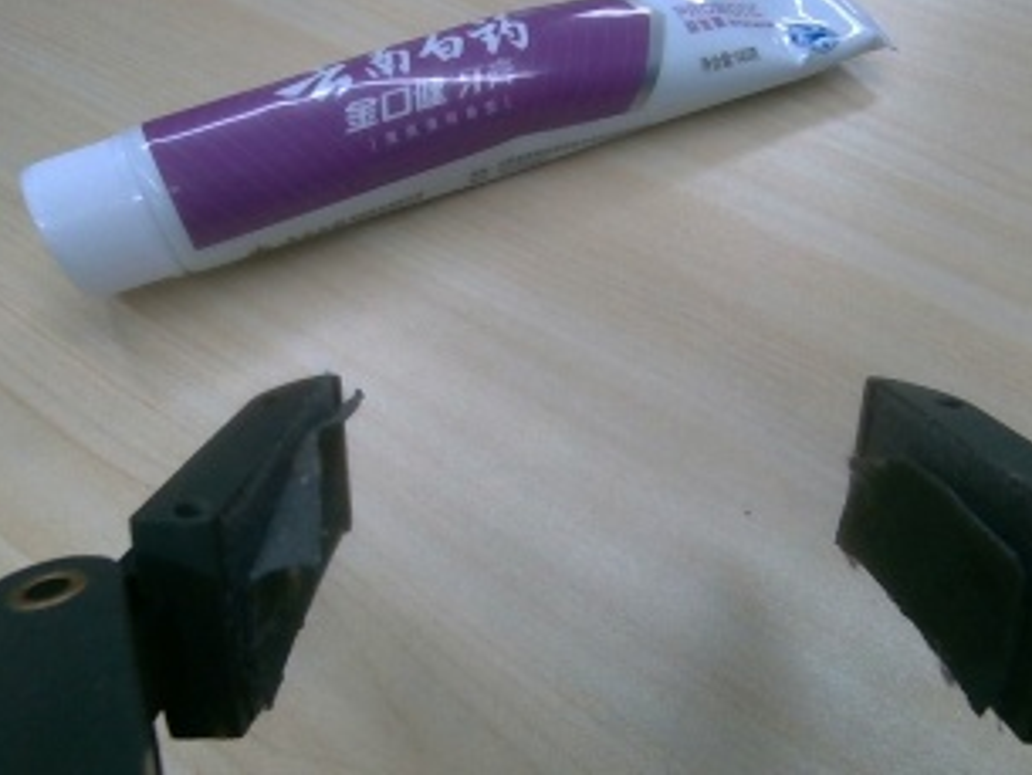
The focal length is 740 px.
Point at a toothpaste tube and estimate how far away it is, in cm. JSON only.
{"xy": [428, 116], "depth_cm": 14.9}
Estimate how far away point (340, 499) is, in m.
0.096
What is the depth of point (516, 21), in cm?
15.7
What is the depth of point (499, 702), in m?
0.120
